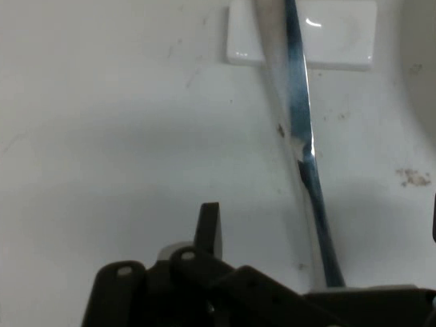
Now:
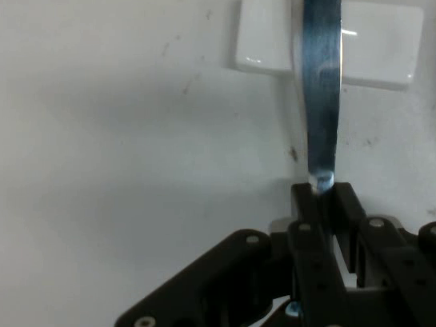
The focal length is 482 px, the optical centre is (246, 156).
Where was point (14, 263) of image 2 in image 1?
[55, 239]
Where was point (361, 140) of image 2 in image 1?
[336, 115]
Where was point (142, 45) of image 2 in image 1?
[151, 50]
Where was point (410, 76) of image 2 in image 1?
[369, 58]
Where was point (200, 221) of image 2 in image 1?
[207, 193]
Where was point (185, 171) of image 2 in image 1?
[192, 152]
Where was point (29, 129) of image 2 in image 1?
[62, 126]
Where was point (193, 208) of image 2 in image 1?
[200, 182]
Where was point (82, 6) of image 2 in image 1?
[99, 22]
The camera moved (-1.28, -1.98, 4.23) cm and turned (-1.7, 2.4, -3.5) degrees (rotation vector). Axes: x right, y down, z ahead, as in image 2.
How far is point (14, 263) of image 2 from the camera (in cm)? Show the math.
Same point in image 1: (55, 239)
Lens distortion: small
Without the rotation = (55, 239) rotated by (1.7, -2.4, 3.5) degrees = (28, 213)
Shift in y = 213 − 263 = -50 px
Pixels from centre = 213 − 156 = 57 px
Depth = (focal length × move down − pixels from centre × move ahead) ÷ shift = (482 × (-1.98) − 57 × 4.23) ÷ (-50) = (-954.36 − 241.11) ÷ (-50) = -1195.47 ÷ (-50) = 23.9 cm
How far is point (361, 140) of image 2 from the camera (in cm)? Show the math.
Same point in image 1: (336, 115)
Lens distortion: small
Without the rotation = (336, 115) rotated by (1.7, -2.4, 3.5) degrees = (318, 106)
Shift in x = 318 − 361 = -43 px
Pixels from centre = 318 − 246 = 72 px
Depth = (focal length × move right − pixels from centre × move ahead) ÷ shift = (482 × (-1.28) − 72 × 4.23) ÷ (-43) = (-616.96 − 304.56) ÷ (-43) = -921.52 ÷ (-43) = 21.4 cm
